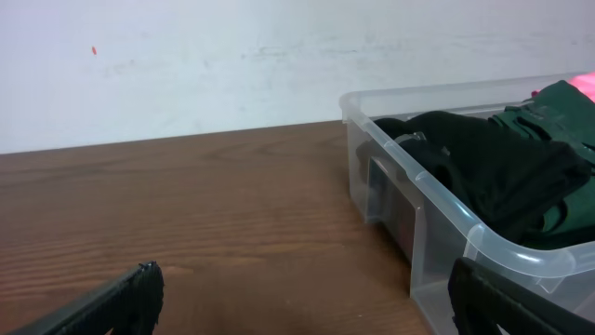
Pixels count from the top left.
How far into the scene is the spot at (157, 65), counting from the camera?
528 mm
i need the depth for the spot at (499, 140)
250 mm
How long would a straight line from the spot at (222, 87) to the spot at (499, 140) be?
458 mm
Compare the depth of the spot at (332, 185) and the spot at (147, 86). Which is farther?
the spot at (147, 86)
